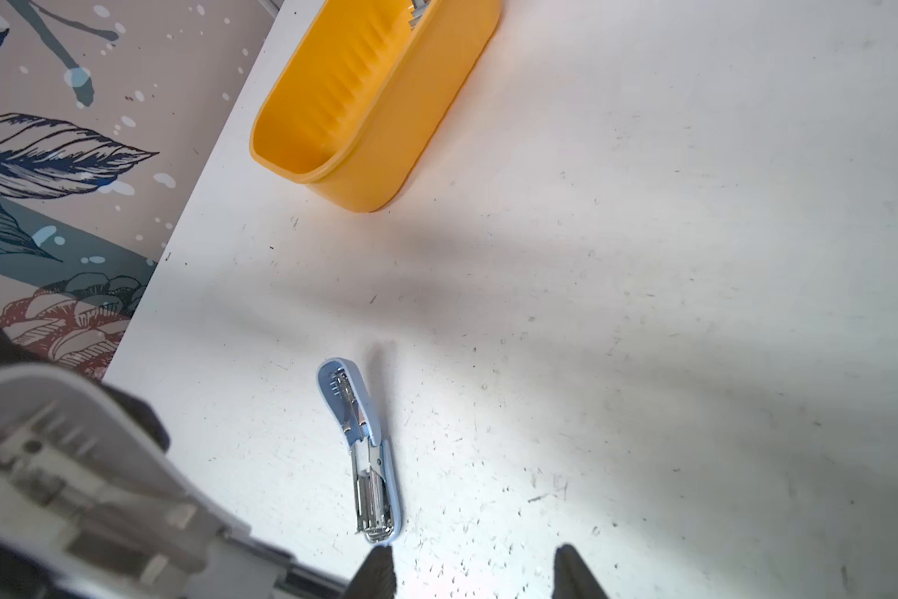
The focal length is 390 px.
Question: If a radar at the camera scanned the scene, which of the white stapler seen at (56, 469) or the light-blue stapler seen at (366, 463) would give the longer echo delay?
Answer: The light-blue stapler.

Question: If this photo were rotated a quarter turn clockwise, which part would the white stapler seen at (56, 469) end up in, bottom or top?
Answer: Top.

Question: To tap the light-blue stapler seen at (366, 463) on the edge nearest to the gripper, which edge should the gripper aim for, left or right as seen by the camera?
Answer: Right.

